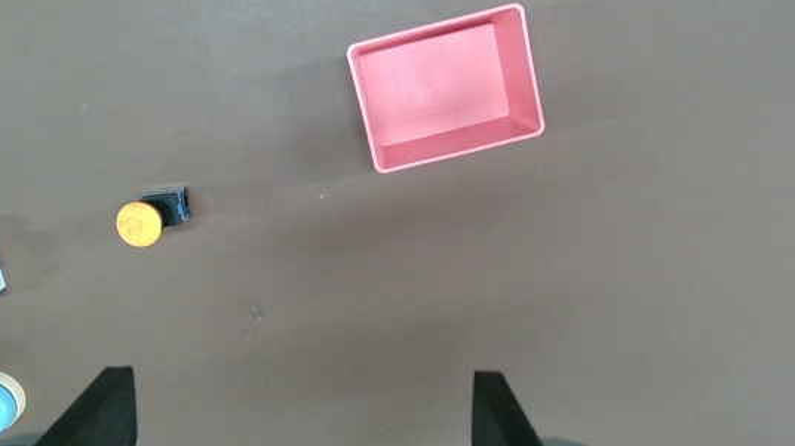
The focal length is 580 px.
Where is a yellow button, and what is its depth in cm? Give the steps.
Pixel: (138, 218)
Opposite edges: (116, 224), (162, 224)
Apparent size = 162 - 116 = 46 px
Actual size ≈ 4.0 cm
Depth = focal length * actual size / apparent size = 580 * 4.0 / 46 = 50.4 cm
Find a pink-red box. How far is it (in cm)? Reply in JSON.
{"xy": [448, 89], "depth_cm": 53.0}
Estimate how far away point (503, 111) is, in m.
0.535
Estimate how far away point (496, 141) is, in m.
0.477
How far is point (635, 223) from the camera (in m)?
0.562
